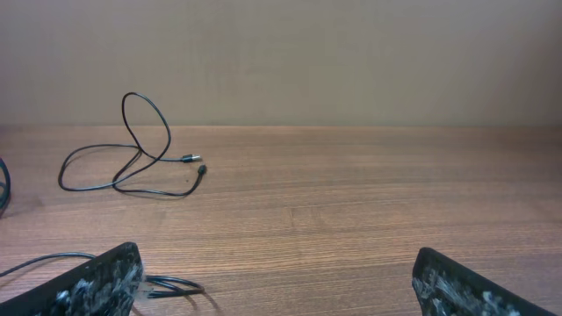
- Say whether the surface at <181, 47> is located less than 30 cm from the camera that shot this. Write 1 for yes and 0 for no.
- 0
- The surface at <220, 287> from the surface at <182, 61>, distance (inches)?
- 17.1 in
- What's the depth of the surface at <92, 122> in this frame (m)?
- 0.583 m
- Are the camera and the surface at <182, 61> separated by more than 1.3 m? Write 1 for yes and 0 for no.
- 0
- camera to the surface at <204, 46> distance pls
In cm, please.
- 53.9 cm
